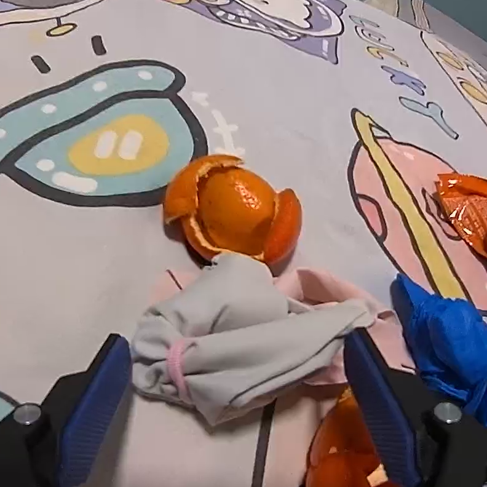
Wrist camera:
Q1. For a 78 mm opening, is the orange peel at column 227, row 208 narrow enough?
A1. Yes

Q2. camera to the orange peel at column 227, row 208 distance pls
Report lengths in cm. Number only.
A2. 16.4

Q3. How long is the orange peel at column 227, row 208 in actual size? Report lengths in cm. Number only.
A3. 6.3

